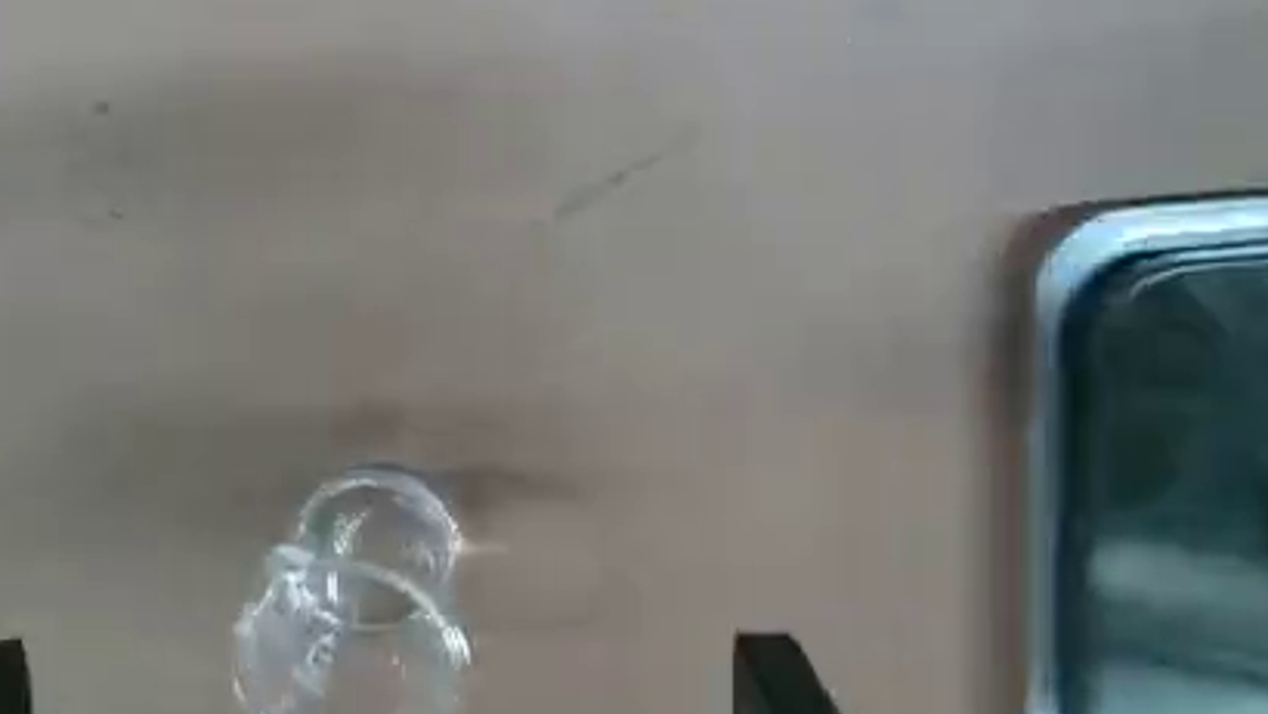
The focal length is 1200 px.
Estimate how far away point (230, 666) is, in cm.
32.5
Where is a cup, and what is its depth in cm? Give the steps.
Pixel: (357, 619)
Edge pixels: (242, 608), (456, 608)
Span in the image = 456 − 242 = 214 px
Physical span ≈ 5.7 cm
Depth = focal length × physical span / span in the image = 1200 × 5.7 / 214 = 32.0 cm
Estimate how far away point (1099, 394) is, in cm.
26.8
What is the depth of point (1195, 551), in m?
0.274
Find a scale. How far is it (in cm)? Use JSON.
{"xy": [1260, 533], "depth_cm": 27.2}
